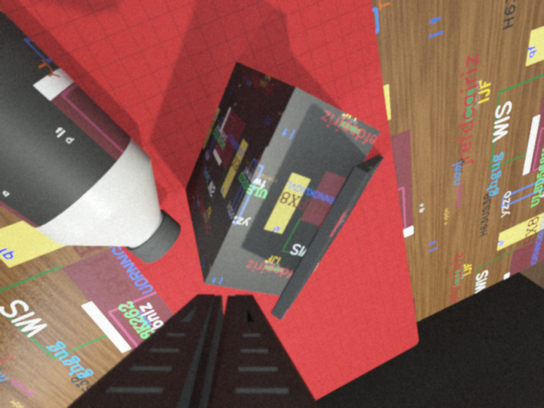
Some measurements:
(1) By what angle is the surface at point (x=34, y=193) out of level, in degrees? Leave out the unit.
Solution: 8
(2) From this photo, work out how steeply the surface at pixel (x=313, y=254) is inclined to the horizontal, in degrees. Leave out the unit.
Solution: 42
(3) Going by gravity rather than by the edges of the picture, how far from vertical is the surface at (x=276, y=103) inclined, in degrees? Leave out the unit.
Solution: 0
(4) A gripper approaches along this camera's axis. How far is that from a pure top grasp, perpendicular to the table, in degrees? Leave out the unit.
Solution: 33
